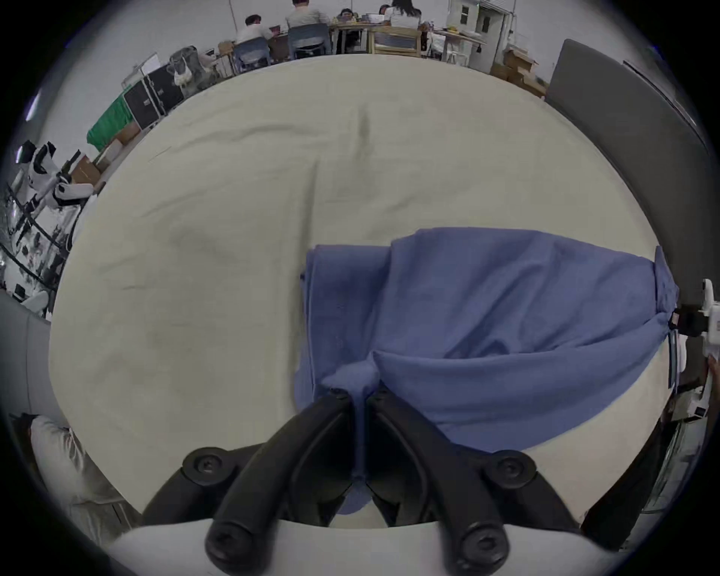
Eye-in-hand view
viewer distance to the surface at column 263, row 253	6 inches
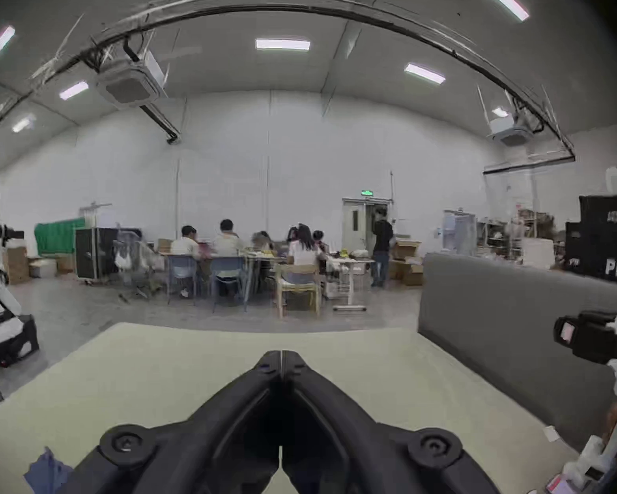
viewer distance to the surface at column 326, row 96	216 inches
